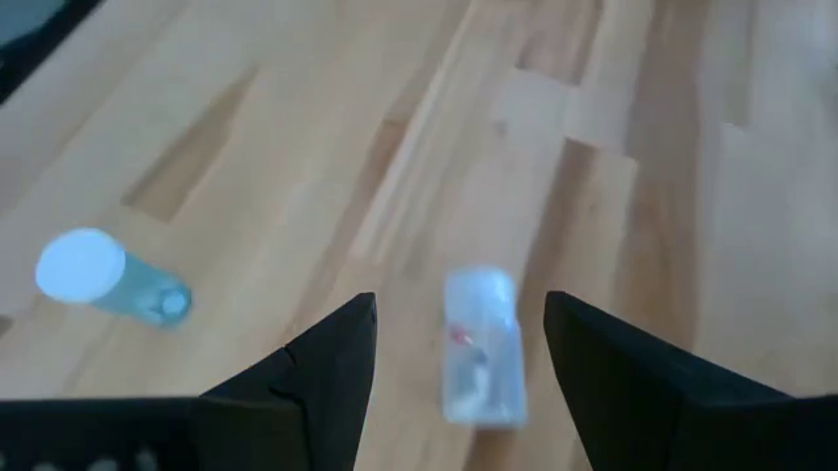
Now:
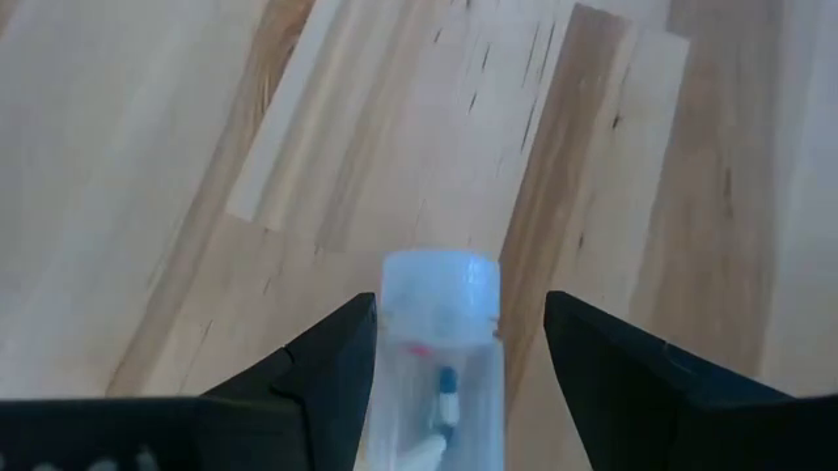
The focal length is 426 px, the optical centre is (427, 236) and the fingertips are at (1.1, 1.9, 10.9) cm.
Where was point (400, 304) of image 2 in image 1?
[451, 309]
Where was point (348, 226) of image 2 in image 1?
[425, 264]
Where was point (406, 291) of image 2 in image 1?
[455, 299]
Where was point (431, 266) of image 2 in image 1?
[470, 281]
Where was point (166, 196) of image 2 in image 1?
[312, 244]
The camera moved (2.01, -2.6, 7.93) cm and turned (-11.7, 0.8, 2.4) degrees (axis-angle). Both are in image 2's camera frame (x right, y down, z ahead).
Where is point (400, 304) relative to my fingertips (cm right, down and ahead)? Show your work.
In image 1: (451, 309)
Lens distortion: small
With the camera's turn undone = (451, 309) rotated by (11.7, -0.8, -2.4) degrees = (446, 220)
Disparity in y = 220 - 304 = -84 px
Pixels from centre = 220 - 236 = -16 px
Depth = (focal length · move down - pixels from centre · move ahead) / disparity = (426 · (-2.6) - (-16) · 7.93) / (-84) = (-1107.6 - (-126.88)) / (-84) = -980.72 / (-84) = 11.7 cm
Right of the camera = (x - centre x) · depth / focal length = (400 - 427) · 11.7 / 426 = -0.7 cm
Down from the camera = (y - centre y) · depth / focal length = (304 - 236) · 11.7 / 426 = 1.9 cm
From the fingertips = (right, down, depth) - fingertips = (-0.7, 1.9, 11.7) - (1.1, 1.9, 10.9) = (-1.8, 0.0, 0.8) cm
Between the fingers? maybe
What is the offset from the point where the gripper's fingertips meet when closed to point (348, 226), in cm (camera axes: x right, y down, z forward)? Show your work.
In image 1: (425, 264)
Lens distortion: small
With the camera's turn undone = (425, 264) rotated by (11.7, -0.8, -2.4) degrees = (418, 177)
Disparity in x = 418 - 348 = 70 px
Pixels from centre = 418 - 427 = -9 px
Depth = (focal length · move right - pixels from centre · move ahead) / disparity = (426 · 2.01 - (-9) · 7.93) / 70 = (856.26 - (-71.37)) / 70 = 927.63 / 70 = 13.3 cm
Right of the camera = (x - centre x) · depth / focal length = (348 - 427) · 13.3 / 426 = -2.5 cm
Down from the camera = (y - centre y) · depth / focal length = (226 - 236) · 13.3 / 426 = -0.3 cm
From the fingertips = (right, down, depth) - fingertips = (-2.5, -0.3, 13.3) - (1.1, 1.9, 10.9) = (-3.6, -2.2, 2.4) cm
Between the fingers? no
